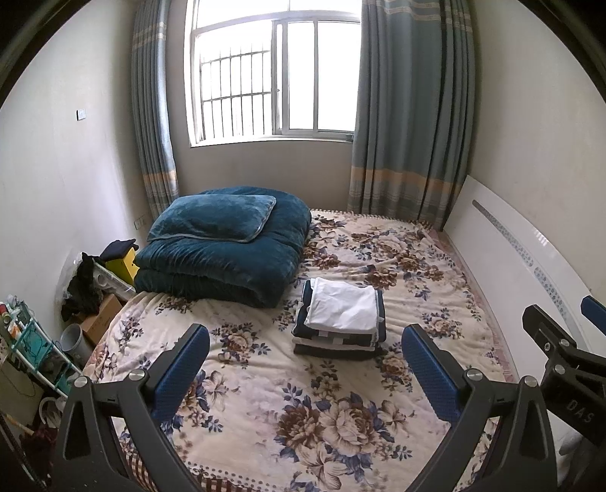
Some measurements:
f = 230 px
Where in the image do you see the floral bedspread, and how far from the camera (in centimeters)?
<341, 424>, 51.1 centimetres

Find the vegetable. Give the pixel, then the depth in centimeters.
I don't see the vegetable anywhere in the frame.

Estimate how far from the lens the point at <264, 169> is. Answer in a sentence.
The distance from the camera to the point at <264, 169> is 168.4 centimetres.

